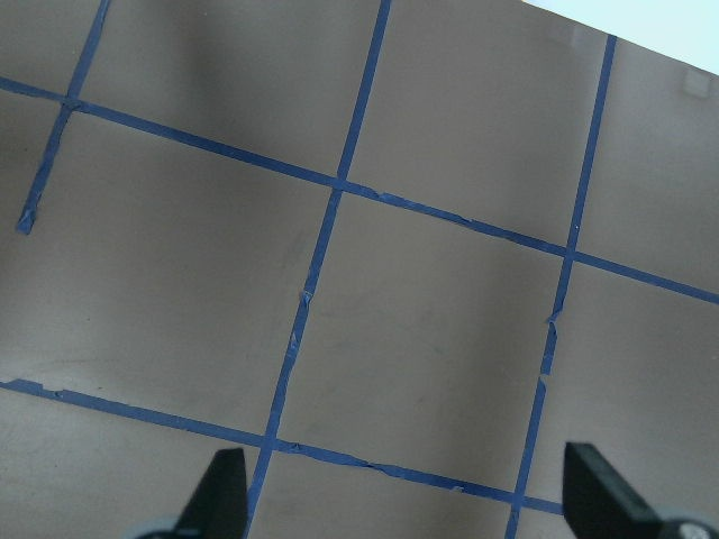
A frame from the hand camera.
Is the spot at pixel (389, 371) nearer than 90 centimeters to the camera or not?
yep
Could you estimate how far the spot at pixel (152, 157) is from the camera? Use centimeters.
45.8 centimeters
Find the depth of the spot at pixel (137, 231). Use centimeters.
45.1 centimeters
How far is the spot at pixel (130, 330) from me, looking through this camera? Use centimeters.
44.3 centimeters
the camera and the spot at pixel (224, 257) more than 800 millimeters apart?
nope
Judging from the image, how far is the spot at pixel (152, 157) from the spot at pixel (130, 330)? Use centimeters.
15.2 centimeters
